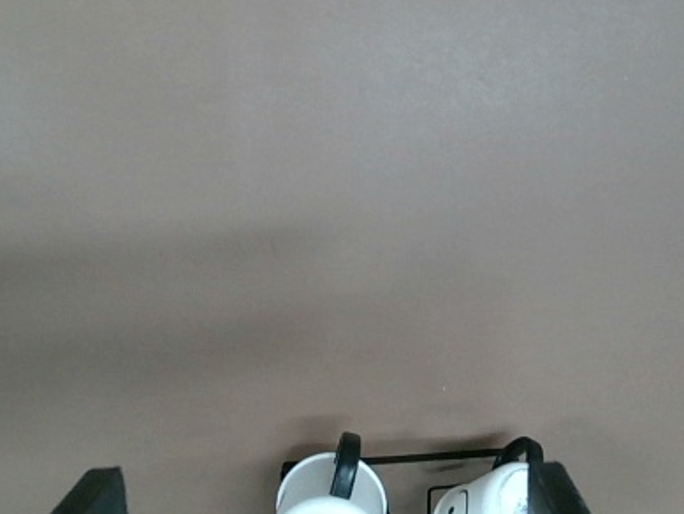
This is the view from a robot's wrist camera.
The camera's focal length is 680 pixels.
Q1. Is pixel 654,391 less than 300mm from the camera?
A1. no

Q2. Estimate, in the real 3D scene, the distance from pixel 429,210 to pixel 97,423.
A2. The straight-line distance between pixel 429,210 and pixel 97,423 is 360mm.

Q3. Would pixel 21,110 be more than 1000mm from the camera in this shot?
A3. no

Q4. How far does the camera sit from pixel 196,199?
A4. From the lens, pixel 196,199 is about 602mm away.

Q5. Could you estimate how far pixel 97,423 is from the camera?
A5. From the lens, pixel 97,423 is about 639mm away.

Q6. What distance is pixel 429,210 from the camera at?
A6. Pixel 429,210 is at a depth of 602mm.

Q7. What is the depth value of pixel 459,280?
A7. Seen from the camera, pixel 459,280 lies at a depth of 613mm.

